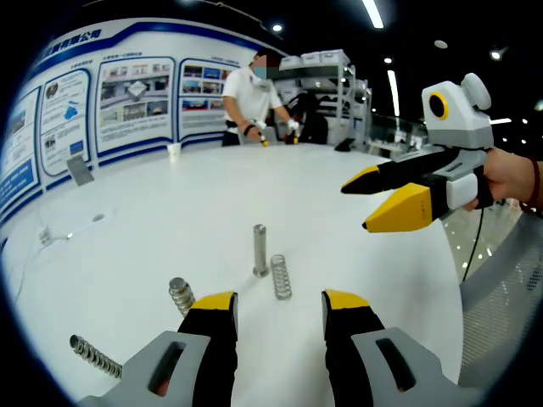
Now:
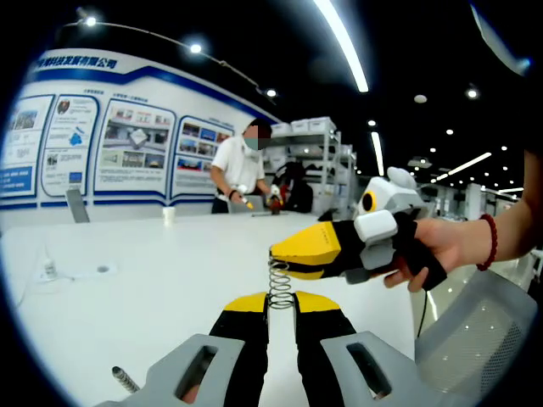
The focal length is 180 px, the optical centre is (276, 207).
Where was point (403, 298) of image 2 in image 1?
[438, 236]
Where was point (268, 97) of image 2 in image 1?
[274, 33]
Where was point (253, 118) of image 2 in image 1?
[259, 49]
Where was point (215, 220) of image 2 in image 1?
[226, 153]
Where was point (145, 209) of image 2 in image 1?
[151, 155]
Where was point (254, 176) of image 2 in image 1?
[266, 106]
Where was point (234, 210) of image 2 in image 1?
[246, 141]
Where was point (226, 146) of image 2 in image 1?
[233, 77]
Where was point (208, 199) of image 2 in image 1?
[218, 137]
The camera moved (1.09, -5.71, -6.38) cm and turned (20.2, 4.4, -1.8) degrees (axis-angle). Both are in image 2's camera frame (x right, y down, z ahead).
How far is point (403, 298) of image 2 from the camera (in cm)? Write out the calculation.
Match in image 1: (438, 236)
Lens distortion: too large to triangulate
Depth ≈ 30.1 cm
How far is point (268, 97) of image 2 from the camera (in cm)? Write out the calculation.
Match in image 1: (274, 33)
Lens distortion: too large to triangulate
Depth ≈ 305.5 cm
